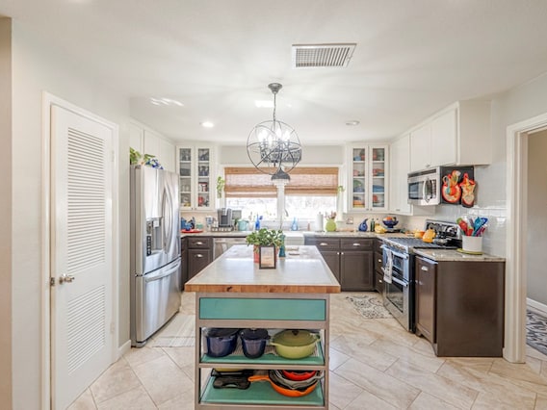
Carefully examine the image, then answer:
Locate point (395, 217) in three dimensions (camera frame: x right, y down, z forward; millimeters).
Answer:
(2187, 217, 5116)

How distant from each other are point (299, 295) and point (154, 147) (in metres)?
3.47

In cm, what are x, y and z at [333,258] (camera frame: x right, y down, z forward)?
(96, 85, 456)

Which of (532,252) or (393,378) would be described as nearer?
(393,378)

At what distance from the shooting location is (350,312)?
12.3 feet

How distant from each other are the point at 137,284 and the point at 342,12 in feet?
9.46

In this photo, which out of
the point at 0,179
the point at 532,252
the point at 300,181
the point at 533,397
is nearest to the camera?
the point at 0,179

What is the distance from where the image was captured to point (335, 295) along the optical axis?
440cm

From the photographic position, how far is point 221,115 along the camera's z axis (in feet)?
11.6

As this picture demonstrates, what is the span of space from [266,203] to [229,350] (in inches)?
144

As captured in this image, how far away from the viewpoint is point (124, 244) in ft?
9.22

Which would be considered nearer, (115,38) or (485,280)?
(115,38)

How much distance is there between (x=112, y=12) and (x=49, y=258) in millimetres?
1555

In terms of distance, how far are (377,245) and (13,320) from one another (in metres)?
4.08

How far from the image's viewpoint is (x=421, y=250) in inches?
120

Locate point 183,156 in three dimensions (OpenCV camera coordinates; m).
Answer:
(-1.58, -0.86, 5.18)

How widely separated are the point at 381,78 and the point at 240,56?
3.87 ft

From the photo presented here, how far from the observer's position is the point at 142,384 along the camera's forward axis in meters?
2.34

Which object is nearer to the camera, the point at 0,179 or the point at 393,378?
the point at 0,179

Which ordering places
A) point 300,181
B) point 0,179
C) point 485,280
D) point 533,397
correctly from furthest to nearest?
1. point 300,181
2. point 485,280
3. point 533,397
4. point 0,179

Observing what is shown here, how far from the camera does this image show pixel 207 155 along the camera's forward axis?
5173 mm

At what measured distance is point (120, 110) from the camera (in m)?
2.80

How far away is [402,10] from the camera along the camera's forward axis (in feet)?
5.06
